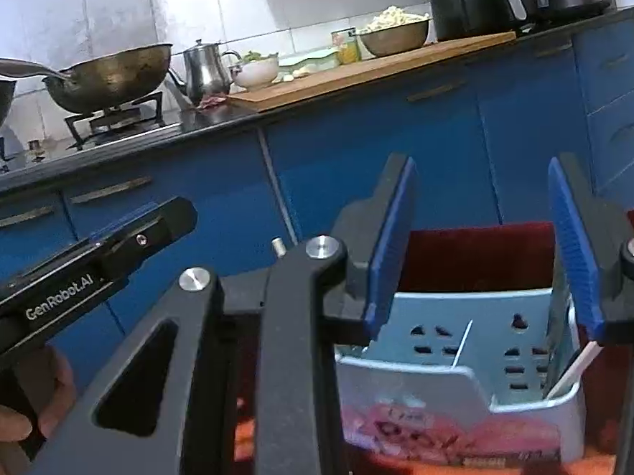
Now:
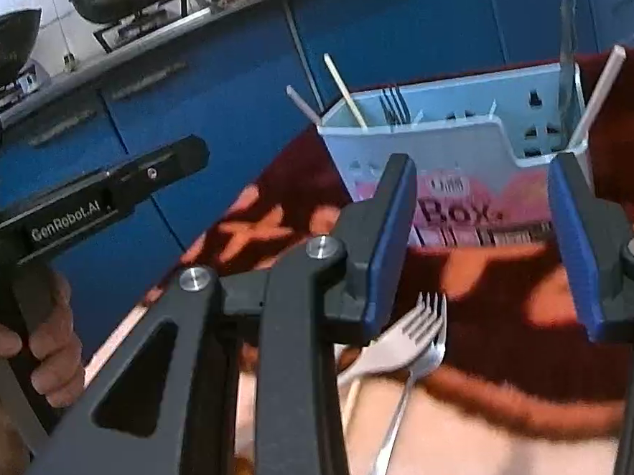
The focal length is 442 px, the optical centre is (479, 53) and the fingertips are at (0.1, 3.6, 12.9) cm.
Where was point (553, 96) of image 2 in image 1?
[540, 321]
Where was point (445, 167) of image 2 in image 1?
[405, 402]
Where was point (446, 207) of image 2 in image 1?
[407, 432]
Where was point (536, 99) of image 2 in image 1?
[521, 322]
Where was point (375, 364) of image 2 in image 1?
out of view
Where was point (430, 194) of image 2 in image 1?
[388, 420]
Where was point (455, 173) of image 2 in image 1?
[418, 410]
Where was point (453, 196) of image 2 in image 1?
[415, 426]
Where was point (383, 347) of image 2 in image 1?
out of view
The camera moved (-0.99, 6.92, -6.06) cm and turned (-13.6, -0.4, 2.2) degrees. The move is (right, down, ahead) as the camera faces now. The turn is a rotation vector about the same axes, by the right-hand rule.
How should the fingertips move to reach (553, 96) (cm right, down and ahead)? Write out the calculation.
Same point in image 1: (540, 321)
Lens distortion: too large to triangulate
Depth by eye: about 31.9 cm
Right of the camera = (x - centre x) * depth / focal length = (553 - 479) * 31.9 / 442 = 5.3 cm
Down from the camera = (y - centre y) * depth / focal length = (96 - 53) * 31.9 / 442 = 3.1 cm
From the fingertips = (right, down, depth) - fingertips = (5.3, 3.1, 31.9) - (0.1, 3.6, 12.9) = (5.2, -0.5, 19.0) cm
Between the fingers? no
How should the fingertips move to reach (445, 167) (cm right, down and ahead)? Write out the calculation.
Same point in image 1: (405, 402)
Lens distortion: too large to triangulate
Depth by eye: about 28.4 cm
Right of the camera: about -2.2 cm
Down from the camera: about 7.5 cm
From the fingertips = (right, down, depth) - fingertips = (-2.2, 7.5, 28.4) - (0.1, 3.6, 12.9) = (-2.3, 3.9, 15.5) cm
Between the fingers? no
